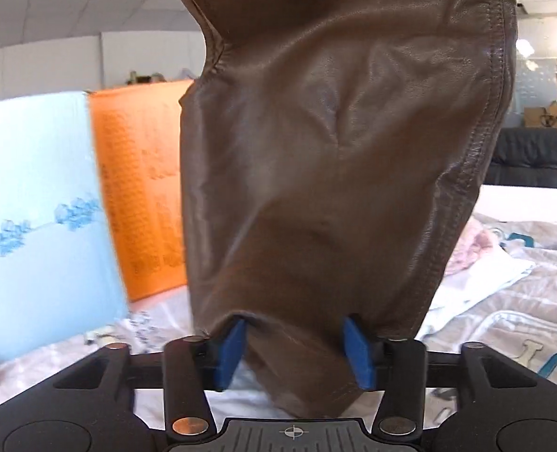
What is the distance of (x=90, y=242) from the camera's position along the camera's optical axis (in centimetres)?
38.7

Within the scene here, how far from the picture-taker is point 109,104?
43.2 cm

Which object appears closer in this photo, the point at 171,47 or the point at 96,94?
the point at 96,94

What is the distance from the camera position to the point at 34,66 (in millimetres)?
2880

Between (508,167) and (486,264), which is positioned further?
(508,167)

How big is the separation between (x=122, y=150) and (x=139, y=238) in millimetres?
126

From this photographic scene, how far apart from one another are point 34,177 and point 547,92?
5.485 metres

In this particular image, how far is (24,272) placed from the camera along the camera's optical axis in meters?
0.314

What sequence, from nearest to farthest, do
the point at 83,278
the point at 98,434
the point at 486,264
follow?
the point at 98,434 < the point at 486,264 < the point at 83,278

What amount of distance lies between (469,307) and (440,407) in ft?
0.404

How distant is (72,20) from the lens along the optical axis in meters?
2.671

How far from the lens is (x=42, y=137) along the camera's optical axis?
331mm

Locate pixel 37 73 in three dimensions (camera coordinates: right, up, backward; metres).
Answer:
(-2.653, 1.675, -2.918)

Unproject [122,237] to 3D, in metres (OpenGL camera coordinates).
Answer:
(-0.220, -0.014, -0.462)

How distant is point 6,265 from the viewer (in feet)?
0.975

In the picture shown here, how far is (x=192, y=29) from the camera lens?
3811 millimetres

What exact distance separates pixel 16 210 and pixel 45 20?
3.534 metres

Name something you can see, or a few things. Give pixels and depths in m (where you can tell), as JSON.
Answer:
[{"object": "bed", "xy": [544, 208], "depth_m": 0.477}, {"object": "brown leather garment", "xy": [327, 138]}, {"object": "pale blue panel", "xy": [5, 214], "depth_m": 0.298}, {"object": "orange panel", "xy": [137, 190], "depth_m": 0.470}]
